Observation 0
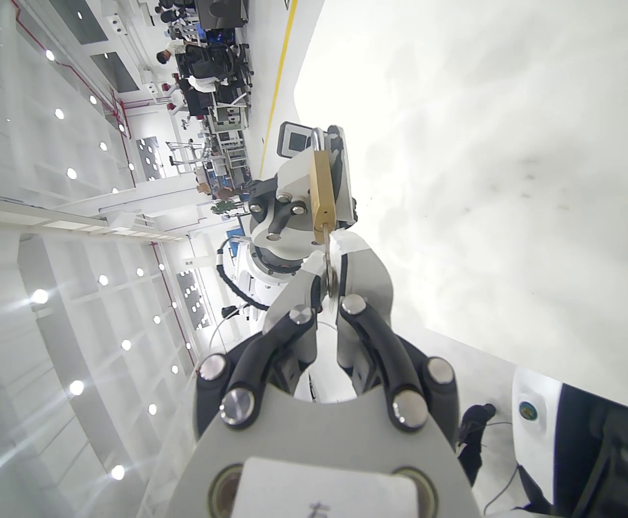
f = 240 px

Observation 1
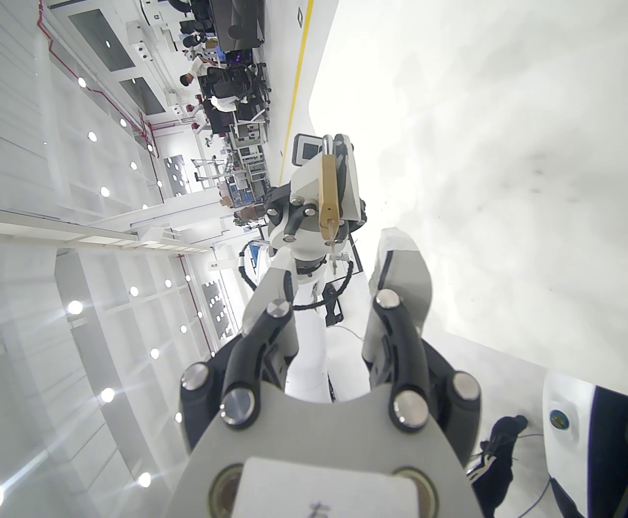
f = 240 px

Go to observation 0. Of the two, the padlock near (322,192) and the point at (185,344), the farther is the point at (185,344).
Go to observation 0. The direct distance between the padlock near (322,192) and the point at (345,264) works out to 3.9 centimetres.
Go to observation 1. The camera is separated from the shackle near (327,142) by 15.5 centimetres.
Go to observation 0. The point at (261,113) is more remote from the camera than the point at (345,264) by 386.3 centimetres.
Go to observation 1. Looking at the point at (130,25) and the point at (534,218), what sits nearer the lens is the point at (534,218).
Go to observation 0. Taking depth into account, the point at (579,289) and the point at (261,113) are 460.9 centimetres apart.
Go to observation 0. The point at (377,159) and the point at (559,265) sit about 27.6 centimetres from each other.
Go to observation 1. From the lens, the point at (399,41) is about 29.9 centimetres away.
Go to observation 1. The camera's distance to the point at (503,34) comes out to 18.7 centimetres.
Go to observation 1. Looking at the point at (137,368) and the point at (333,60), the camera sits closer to the point at (333,60).
